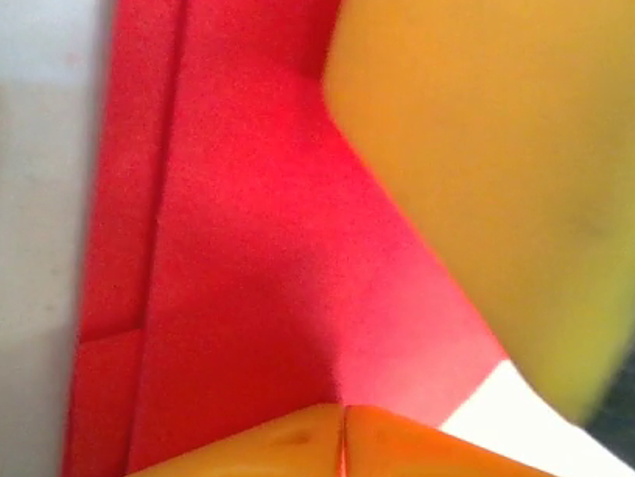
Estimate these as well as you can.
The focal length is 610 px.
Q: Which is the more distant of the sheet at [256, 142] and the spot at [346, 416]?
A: The spot at [346, 416]
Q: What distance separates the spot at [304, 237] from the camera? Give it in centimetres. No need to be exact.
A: Approximately 8 centimetres
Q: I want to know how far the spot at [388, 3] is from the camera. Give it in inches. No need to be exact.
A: Approximately 2 inches
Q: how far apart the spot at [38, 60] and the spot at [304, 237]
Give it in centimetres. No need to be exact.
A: Approximately 4 centimetres
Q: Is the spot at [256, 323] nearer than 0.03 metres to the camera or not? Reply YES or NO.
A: NO
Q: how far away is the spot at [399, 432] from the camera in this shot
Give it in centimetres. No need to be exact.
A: Approximately 8 centimetres
